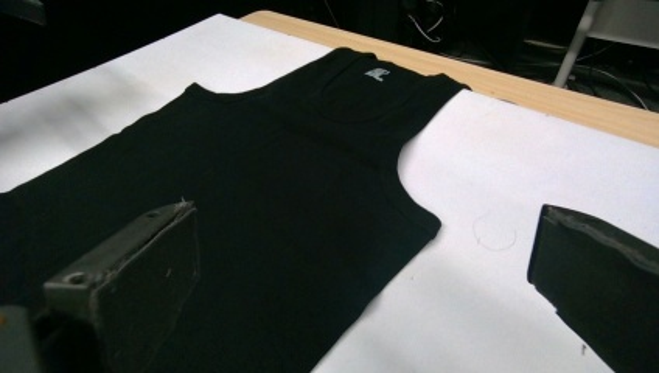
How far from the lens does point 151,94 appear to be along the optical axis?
46.5cm

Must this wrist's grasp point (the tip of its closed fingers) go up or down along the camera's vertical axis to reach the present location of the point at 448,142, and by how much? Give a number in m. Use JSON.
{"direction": "up", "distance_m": 0.050}

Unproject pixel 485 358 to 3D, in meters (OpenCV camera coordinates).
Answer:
(0.092, 0.101, 0.198)

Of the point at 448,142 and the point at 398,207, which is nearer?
the point at 398,207

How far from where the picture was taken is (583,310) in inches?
2.99

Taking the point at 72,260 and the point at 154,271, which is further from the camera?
the point at 72,260

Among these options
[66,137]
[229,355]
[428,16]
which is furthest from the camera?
[428,16]

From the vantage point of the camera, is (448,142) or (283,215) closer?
(283,215)

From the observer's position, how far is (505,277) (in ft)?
0.76

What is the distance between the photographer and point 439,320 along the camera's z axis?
21.6 centimetres

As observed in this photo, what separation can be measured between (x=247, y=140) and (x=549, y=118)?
31.3 cm

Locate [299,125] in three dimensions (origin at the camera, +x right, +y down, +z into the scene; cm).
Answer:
(-3.3, -6.7, 37.0)

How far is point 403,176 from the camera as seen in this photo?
1.012 ft

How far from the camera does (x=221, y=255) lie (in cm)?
26.2

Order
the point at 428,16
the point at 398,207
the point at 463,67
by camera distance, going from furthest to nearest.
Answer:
the point at 428,16 > the point at 463,67 > the point at 398,207

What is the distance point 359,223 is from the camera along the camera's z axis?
0.897ft

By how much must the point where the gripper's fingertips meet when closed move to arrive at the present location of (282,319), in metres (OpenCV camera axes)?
(-0.040, 0.081, 0.111)

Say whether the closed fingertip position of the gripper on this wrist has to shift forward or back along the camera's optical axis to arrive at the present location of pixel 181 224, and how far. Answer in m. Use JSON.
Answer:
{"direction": "back", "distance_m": 0.035}

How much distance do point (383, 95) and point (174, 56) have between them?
1.192ft

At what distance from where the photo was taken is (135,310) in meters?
0.06

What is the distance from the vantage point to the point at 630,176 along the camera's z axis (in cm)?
27.9

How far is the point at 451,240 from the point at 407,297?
0.196 feet

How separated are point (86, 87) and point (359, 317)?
0.53 metres

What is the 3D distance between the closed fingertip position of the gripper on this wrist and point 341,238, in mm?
156

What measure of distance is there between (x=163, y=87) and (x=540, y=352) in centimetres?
50.9

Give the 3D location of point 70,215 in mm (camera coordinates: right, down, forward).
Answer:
(-243, 27, 315)

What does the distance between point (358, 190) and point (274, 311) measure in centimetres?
12.4
